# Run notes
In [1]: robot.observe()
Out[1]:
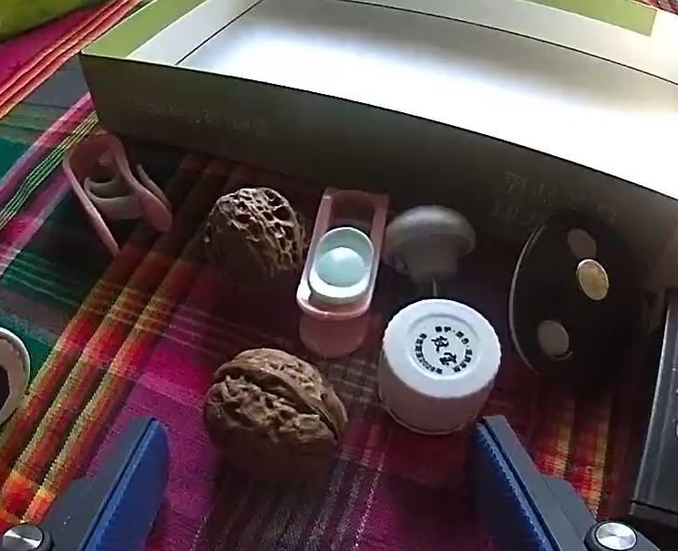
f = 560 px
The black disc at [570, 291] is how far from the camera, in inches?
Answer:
5.0 in.
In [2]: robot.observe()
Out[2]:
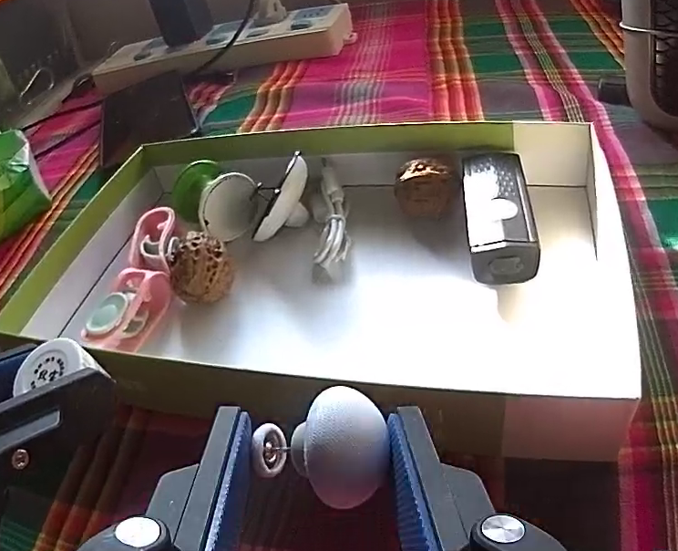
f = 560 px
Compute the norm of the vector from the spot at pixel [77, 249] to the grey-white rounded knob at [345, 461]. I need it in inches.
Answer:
8.1 in.
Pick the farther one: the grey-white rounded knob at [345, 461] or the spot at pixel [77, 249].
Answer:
The spot at pixel [77, 249].
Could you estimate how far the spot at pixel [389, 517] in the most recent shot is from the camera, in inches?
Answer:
6.3 in.
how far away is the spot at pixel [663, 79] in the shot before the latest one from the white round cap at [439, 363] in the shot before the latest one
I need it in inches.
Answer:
8.3 in.
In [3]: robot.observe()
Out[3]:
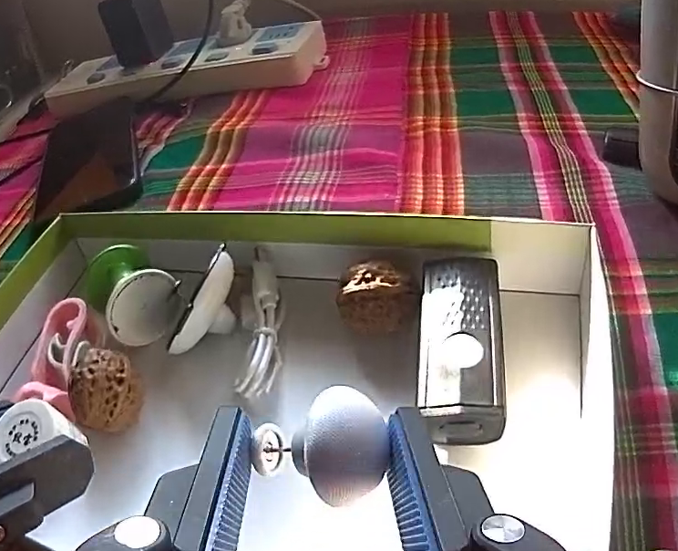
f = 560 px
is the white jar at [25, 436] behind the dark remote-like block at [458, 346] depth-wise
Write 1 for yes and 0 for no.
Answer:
0
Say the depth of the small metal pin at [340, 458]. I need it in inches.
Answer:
4.2 in.
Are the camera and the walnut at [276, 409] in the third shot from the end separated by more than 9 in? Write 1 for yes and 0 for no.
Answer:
0
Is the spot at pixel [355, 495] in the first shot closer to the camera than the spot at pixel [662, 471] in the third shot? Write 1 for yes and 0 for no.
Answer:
1
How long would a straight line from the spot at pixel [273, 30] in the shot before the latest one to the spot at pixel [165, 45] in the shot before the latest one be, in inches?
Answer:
5.0 in.
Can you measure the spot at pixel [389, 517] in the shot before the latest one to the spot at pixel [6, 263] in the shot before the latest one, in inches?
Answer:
11.3 in.
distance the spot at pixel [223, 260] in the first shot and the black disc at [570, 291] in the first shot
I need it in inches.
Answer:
3.4 in.
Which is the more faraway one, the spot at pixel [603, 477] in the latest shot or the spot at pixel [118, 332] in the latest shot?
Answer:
The spot at pixel [118, 332] in the latest shot.
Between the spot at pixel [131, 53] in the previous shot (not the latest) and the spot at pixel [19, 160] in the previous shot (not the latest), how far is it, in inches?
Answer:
9.3 in.
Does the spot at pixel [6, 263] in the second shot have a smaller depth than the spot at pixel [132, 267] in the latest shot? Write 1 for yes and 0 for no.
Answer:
0
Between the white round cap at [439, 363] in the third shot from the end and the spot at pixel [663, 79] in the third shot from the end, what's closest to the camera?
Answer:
The white round cap at [439, 363] in the third shot from the end.
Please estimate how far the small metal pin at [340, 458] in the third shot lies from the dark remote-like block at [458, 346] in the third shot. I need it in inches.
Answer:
3.0 in.
